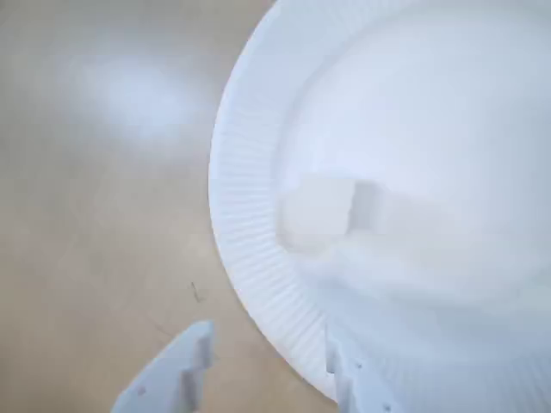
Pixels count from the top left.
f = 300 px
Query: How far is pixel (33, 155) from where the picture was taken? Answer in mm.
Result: 215 millimetres
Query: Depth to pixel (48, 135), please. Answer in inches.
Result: 8.3 inches
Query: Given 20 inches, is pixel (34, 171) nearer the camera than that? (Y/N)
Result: Y
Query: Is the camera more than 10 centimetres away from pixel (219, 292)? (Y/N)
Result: Y
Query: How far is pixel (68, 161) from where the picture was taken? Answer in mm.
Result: 207 millimetres
